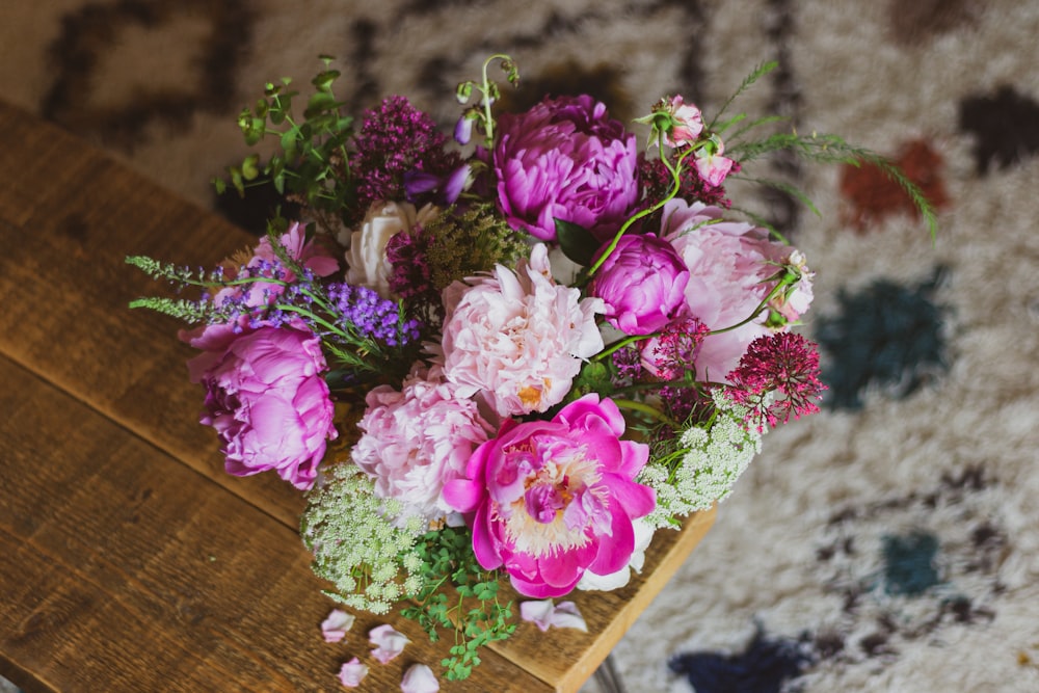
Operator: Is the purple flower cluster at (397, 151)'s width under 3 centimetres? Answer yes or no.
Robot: No.
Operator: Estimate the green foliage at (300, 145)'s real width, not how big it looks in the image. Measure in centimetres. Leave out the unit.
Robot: 9.3
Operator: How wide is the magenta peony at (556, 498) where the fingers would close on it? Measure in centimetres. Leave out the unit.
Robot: 11.3
